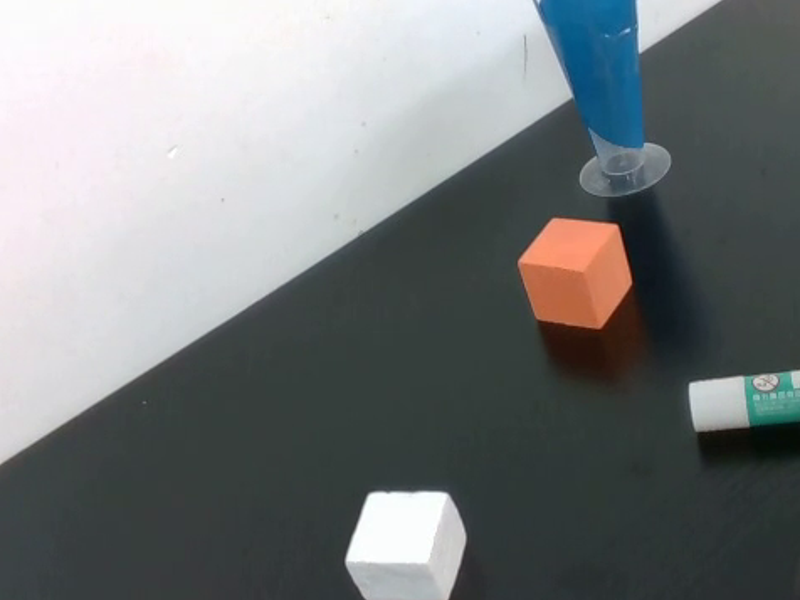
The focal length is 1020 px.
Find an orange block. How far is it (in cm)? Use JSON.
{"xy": [575, 271], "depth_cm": 46.6}
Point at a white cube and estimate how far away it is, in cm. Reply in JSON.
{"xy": [404, 557], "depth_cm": 38.0}
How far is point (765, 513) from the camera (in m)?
0.380
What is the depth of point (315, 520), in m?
0.451
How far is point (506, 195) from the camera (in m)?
0.629
